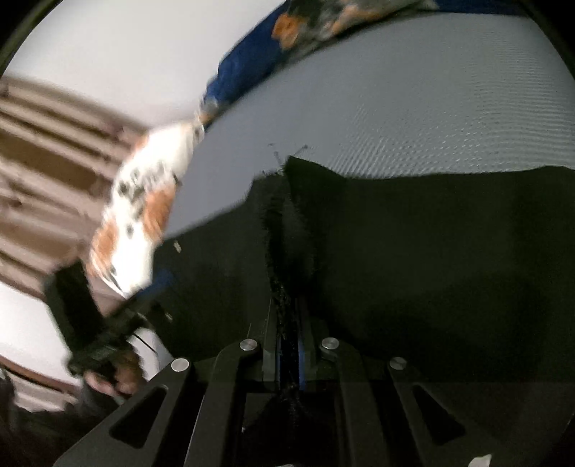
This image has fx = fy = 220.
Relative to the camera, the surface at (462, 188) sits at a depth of 8.5 cm.
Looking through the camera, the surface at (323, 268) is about 13.1 cm away.
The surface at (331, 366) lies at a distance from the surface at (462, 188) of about 10.5 cm.
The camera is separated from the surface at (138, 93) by 57.2 cm.
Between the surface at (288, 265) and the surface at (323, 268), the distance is 2.4 cm.
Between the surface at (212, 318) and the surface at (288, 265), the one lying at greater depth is the surface at (212, 318).
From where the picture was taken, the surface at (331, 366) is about 6.6 cm away.
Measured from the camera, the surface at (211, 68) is 46.7 cm away.
